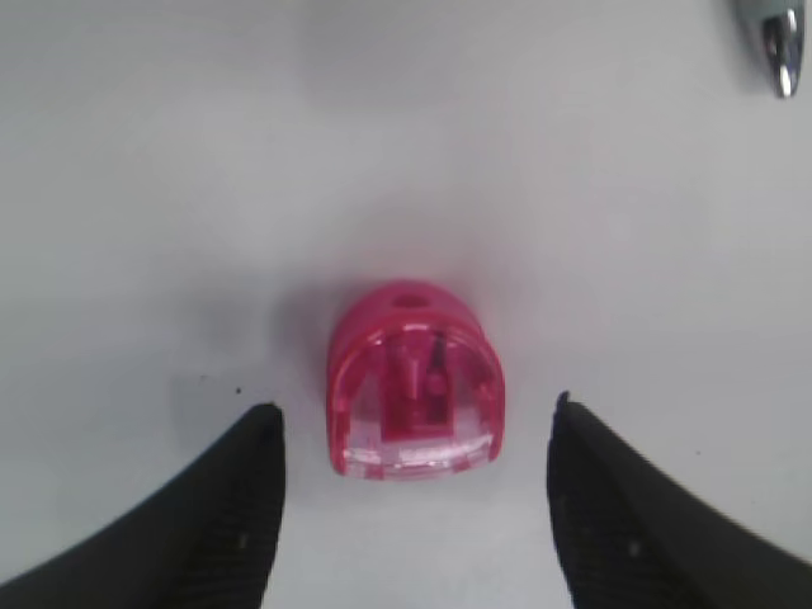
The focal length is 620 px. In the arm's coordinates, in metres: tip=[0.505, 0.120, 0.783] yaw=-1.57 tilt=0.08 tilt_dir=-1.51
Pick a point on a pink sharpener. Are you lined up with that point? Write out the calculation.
Pink sharpener: at (414, 381)
Going straight down, the gripper lands at: (417, 435)
Gap right in the image: about 0.000 m
Gap up in the image: about 0.012 m
Image right, in the arm's axes = (cos(yaw), sin(yaw)) = (cos(-1.57), sin(-1.57)) = (0.001, -1.000)
Image up, in the arm's axes = (-sin(yaw), cos(yaw)) = (1.000, 0.001)
Move = gap right * image right + gap up * image up = 0.000 * (0.001, -1.000) + 0.012 * (1.000, 0.001) = (0.012, 0.000) m
Goal = tip + move = (0.505, 0.120) + (0.012, 0.000) = (0.517, 0.120) m
Distance to move = sqrt(0.012^2 + 0.000^2) = 0.012 m
Lined up (within 0.02 m)? 0.012 < 0.02, so yes
